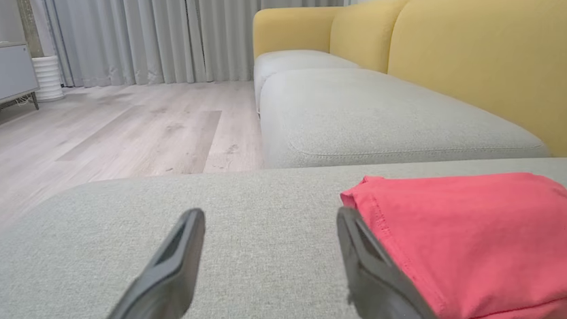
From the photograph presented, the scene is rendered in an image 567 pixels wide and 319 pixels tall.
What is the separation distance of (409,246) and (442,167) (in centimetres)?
26.1

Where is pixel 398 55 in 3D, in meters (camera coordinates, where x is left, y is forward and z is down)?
(-0.504, 1.527, -0.454)

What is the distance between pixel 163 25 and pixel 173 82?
0.559 meters

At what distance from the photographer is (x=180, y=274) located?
7.2cm

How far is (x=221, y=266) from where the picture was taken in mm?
256

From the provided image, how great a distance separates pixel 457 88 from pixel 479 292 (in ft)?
3.324

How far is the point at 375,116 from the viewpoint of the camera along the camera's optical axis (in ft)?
2.440

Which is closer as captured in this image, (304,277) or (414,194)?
(304,277)

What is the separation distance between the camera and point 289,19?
2693 mm

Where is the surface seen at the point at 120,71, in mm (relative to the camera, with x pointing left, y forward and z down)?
(1718, 3521, -930)

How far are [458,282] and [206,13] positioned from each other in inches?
144.51

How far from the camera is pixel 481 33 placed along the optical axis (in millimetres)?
971

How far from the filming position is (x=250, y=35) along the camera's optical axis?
139.30 inches

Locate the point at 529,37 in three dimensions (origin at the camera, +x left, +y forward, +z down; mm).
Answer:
(-568, 798, -280)

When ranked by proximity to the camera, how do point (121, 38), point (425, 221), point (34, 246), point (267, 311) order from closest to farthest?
point (267, 311)
point (425, 221)
point (34, 246)
point (121, 38)

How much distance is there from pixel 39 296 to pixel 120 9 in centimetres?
375.7

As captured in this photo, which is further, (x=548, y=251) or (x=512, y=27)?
(x=512, y=27)

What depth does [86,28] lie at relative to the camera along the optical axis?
335.1 cm

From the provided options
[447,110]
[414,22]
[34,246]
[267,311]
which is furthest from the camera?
[414,22]

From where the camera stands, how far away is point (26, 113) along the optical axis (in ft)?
8.017

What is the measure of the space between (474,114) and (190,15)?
3257mm

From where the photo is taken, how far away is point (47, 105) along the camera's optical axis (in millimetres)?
2662
